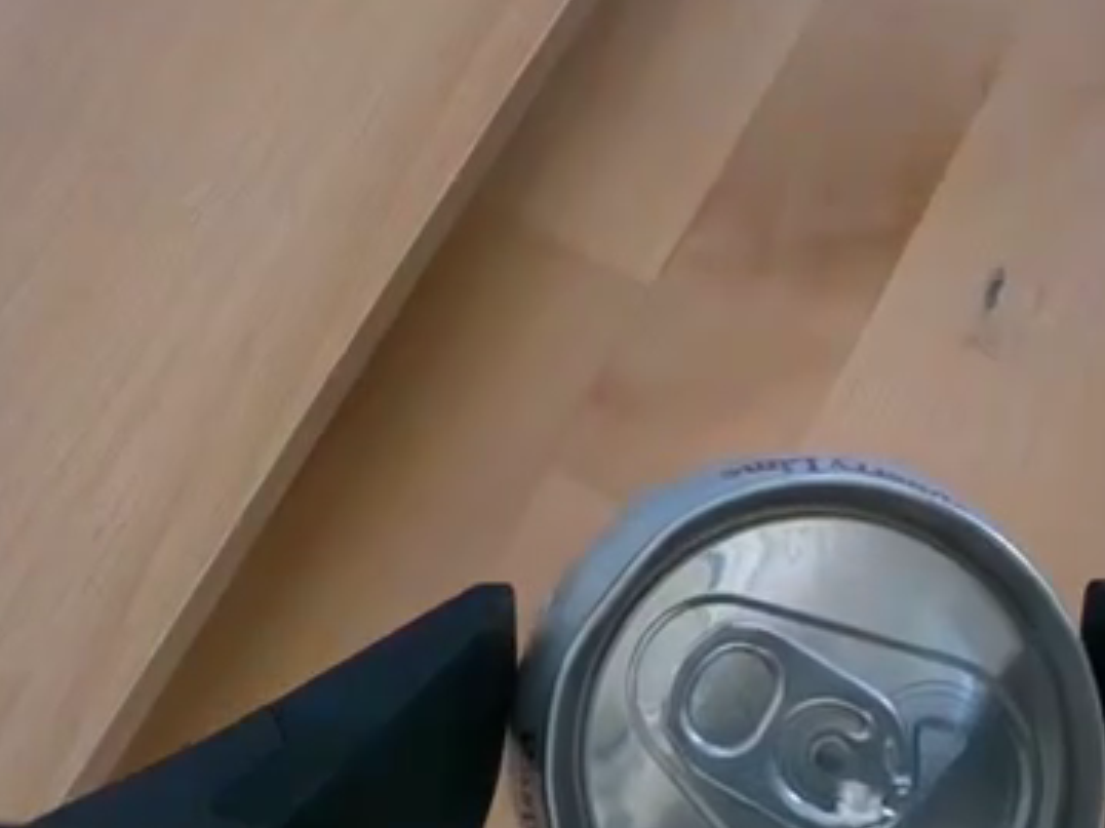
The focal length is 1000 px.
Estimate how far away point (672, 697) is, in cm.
9.6
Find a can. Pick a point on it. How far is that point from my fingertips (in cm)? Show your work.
Where the fingertips would meet: pixel (784, 624), depth ≈ 11.0 cm
Can: pixel (811, 734), depth ≈ 9.6 cm
Forward = object depth − fingertip depth = 9.6 − 11.0 = -1.4 cm
Right of the fingertips ≈ 0.1 cm
Down from the fingertips ≈ 0.8 cm
Straight-line distance = √(forward² + right² + down²) = √((-1.4)² + 0.1² + 0.8²) = 1.6 cm
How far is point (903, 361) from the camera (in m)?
0.230
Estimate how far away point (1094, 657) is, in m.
0.100
